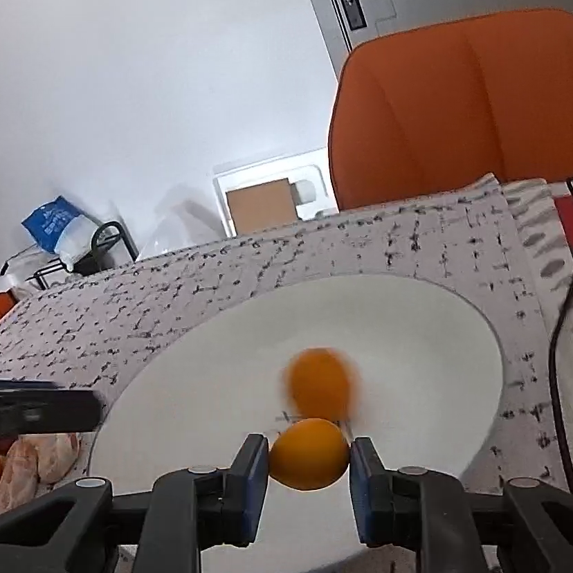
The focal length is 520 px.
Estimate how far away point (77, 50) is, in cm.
160.5
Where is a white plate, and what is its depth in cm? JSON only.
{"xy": [426, 356], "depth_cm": 26.0}
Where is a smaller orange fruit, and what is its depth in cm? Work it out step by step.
Position in the image: (318, 378)
Edge pixels: (285, 384), (352, 384)
Apparent size = 352 - 285 = 67 px
Physical size: about 3.3 cm
Depth = focal length * physical size / apparent size = 520 * 3.3 / 67 = 25.6 cm
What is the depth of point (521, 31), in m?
0.62
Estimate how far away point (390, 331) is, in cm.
28.4
